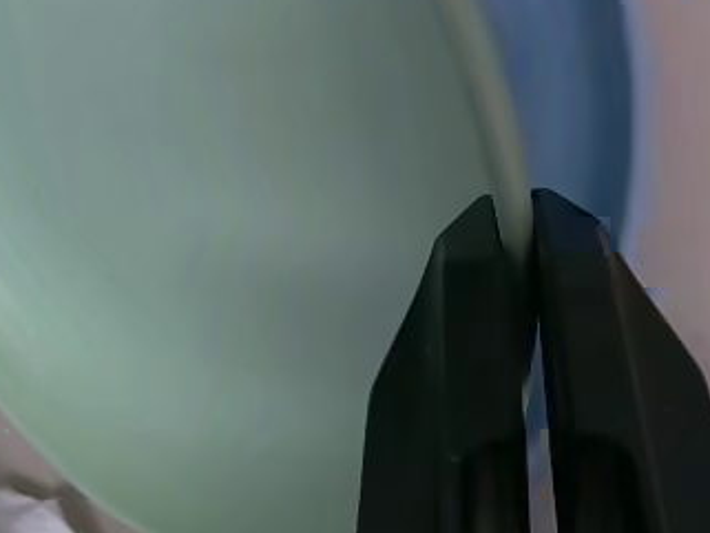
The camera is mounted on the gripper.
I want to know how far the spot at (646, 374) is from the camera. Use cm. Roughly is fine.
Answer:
It's about 9 cm away.
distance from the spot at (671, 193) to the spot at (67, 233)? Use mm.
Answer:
Somewhere around 128 mm.
